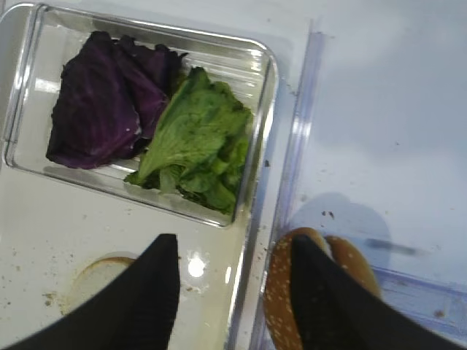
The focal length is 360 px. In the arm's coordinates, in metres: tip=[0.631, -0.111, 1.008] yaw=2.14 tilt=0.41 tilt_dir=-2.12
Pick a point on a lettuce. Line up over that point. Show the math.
Lettuce: at (198, 139)
Spot straight below the gripper: (274, 200)
Error right in the image ≈ -0.057 m
Error up in the image ≈ 0.051 m
Image right, in the arm's axes = (cos(yaw), sin(yaw)) = (cos(2.14), sin(2.14)) = (-0.539, 0.842)
Image up, in the arm's axes = (-sin(yaw), cos(yaw)) = (-0.842, -0.539)
Move = error right * image right + error up * image up = -0.057 * (-0.539, 0.842) + 0.051 * (-0.842, -0.539) = (-0.012, -0.075) m
Goal = tip + move = (0.631, -0.111) + (-0.012, -0.075) = (0.619, -0.186) m
Distance to move = sqrt((-0.012)^2 + (-0.075)^2) = 0.076 m
Lined up before moving (within 0.02 m)? 0.076 >= 0.02, so no
